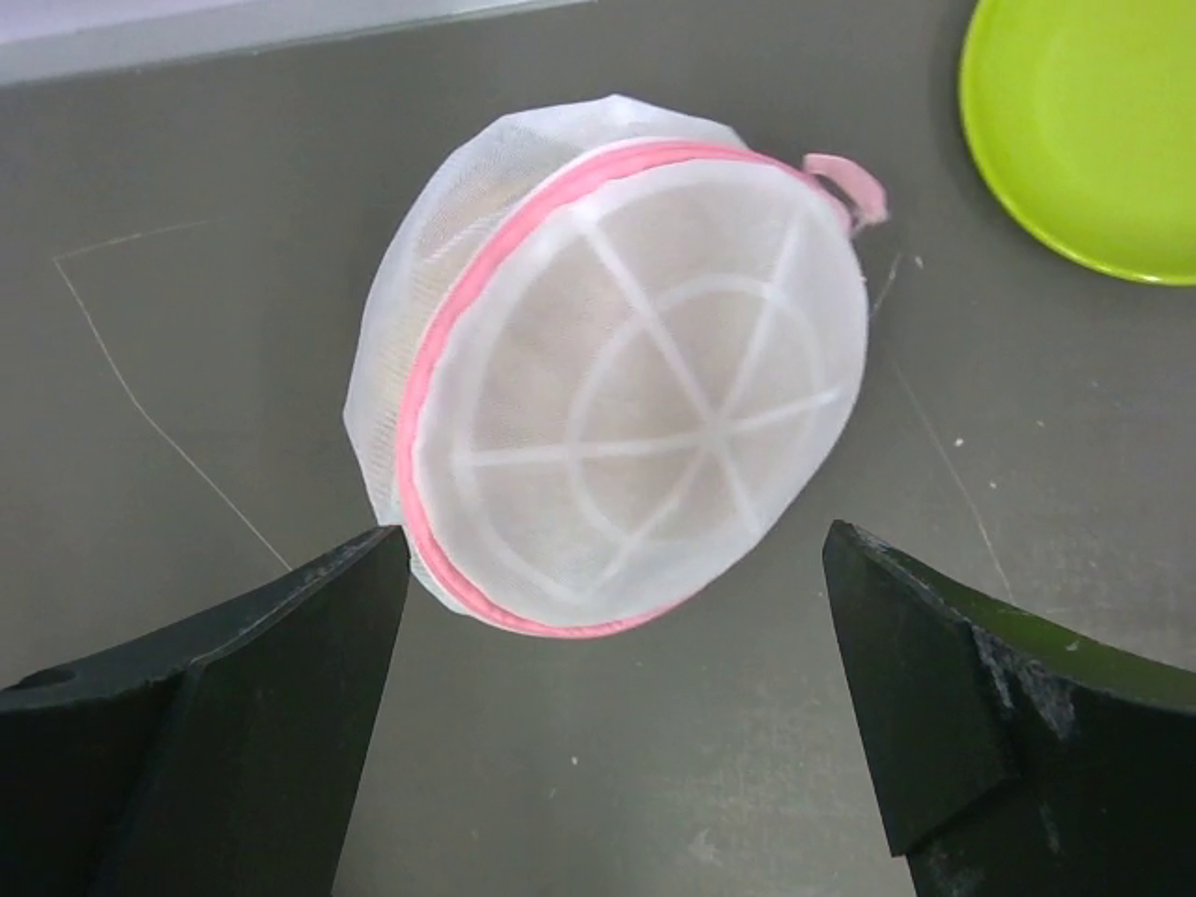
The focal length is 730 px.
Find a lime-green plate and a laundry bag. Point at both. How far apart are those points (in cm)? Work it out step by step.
Lime-green plate: pixel (1077, 88), depth: about 26.5 cm
Laundry bag: pixel (608, 369), depth: about 19.8 cm
Offset across the image: about 20.5 cm
Depth offset = 26.5 - 19.8 = 6.7 cm
Total distance = sqrt(offset across the image^2 + depth offset^2) = sqrt(20.5^2 + 6.7^2) = 21.6 cm
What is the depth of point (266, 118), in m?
0.343
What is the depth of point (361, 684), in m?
0.124
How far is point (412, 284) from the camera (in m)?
0.247
